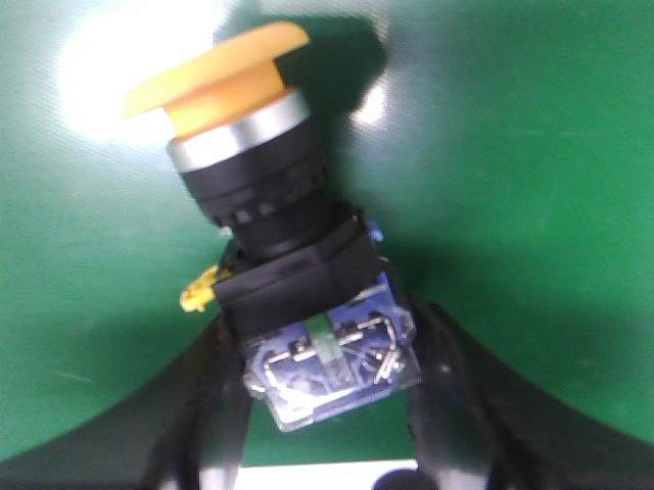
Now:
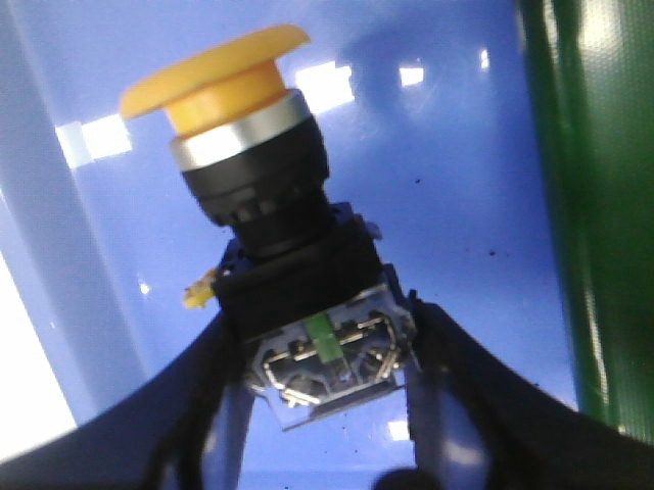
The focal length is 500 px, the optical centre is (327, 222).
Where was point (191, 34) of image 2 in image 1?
out of view
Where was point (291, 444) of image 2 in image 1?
out of view
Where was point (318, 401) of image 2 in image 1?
moved
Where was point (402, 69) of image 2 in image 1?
out of view
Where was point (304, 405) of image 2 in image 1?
moved
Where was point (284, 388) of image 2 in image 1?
moved
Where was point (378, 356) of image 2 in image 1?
moved
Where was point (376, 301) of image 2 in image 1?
moved
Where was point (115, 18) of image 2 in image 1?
out of view
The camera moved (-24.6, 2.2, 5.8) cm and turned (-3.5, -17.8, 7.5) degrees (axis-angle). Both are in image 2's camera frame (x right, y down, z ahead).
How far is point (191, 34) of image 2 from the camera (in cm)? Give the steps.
In image 1: out of view, so can't triangulate
Depth by eye ≈ 19.9 cm
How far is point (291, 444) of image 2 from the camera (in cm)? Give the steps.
In image 1: out of view, so can't triangulate
Depth by eye ≈ 25.6 cm
